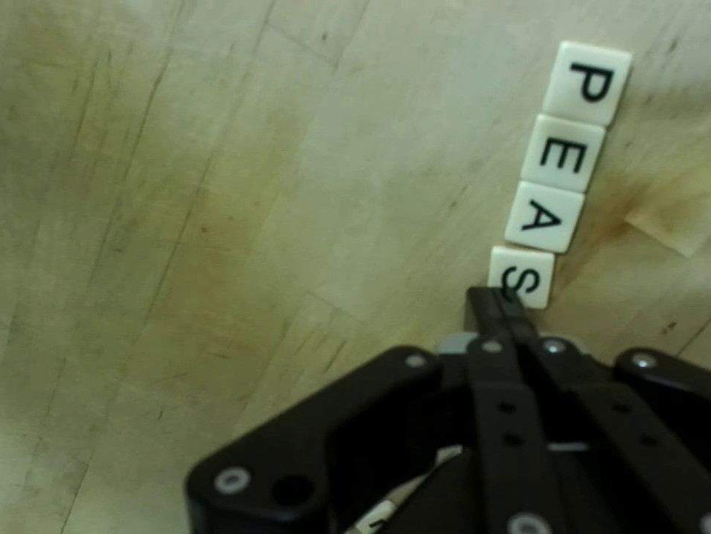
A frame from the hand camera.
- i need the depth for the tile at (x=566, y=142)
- 0.150 m
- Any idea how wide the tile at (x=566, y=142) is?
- 0.019 m
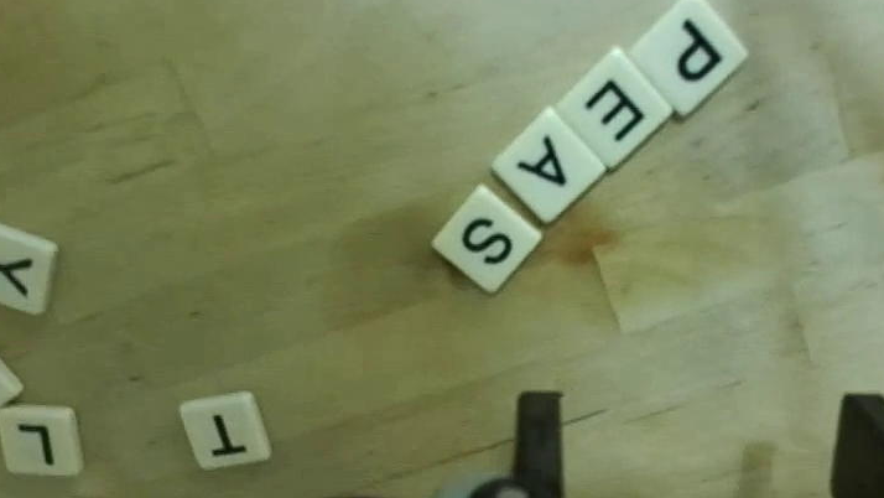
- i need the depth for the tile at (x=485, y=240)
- 0.210 m
